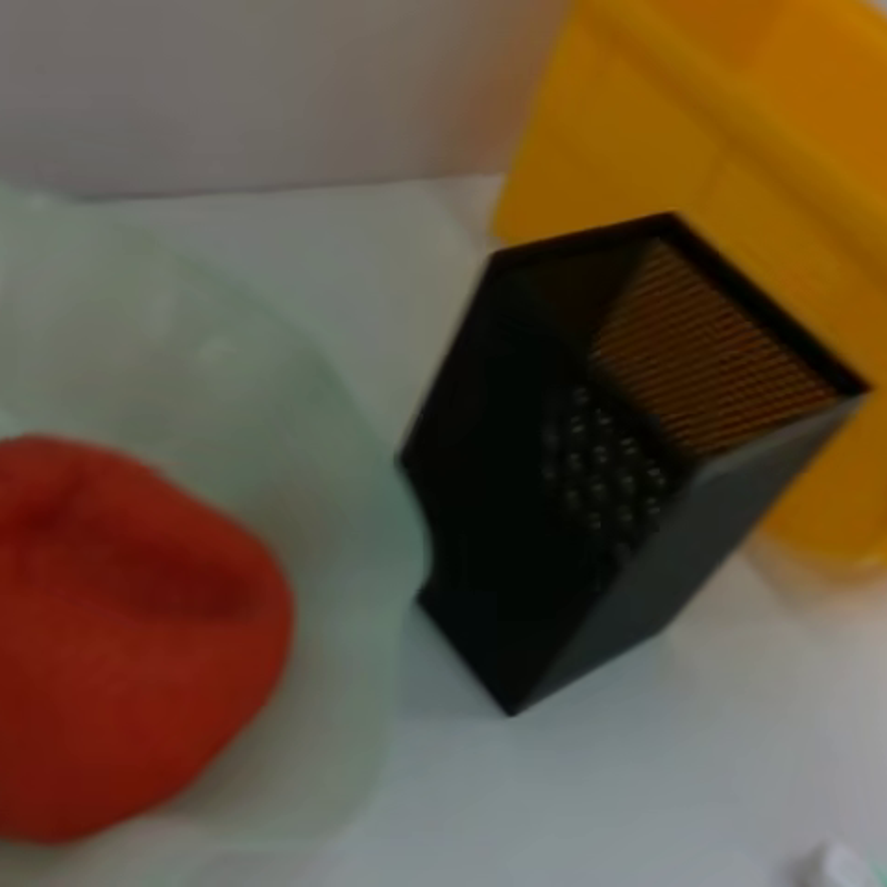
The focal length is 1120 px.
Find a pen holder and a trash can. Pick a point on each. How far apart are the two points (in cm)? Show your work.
Pen holder: pixel (605, 483), depth ~ 25.2 cm
Trash can: pixel (771, 220), depth ~ 34.5 cm
Gap in the image plane ~ 10.5 cm
Depth gap = 34.5 - 25.2 = 9.3 cm
Distance = sqrt(gap in the image plane**2 + depth gap**2) = sqrt(10.5**2 + 9.3**2) = 14.0 cm
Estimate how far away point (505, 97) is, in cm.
46.7
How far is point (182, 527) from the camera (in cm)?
24.9
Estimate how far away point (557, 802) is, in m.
0.294
